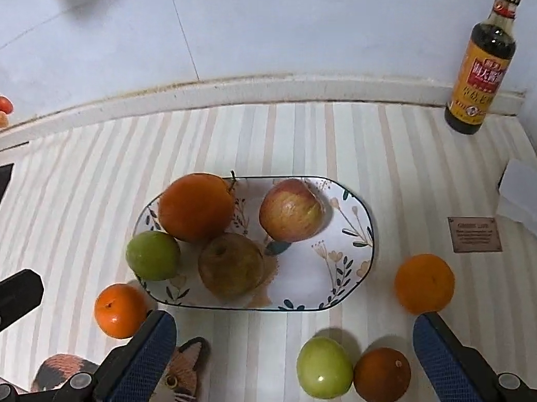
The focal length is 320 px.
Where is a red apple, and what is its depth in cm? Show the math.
Pixel: (291, 214)
Edge pixels: (271, 189), (309, 236)
Size in the image = √((309 - 271)² + (236 - 189)²) = 60 px
Physical size ≈ 6.2 cm
Distance = focal length × physical size / size in the image = 320 × 6.2 / 60 = 33.1 cm
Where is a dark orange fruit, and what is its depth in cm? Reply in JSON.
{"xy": [383, 370], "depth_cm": 25.3}
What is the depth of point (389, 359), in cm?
25.8
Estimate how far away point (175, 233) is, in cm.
32.2
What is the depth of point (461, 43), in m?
0.359
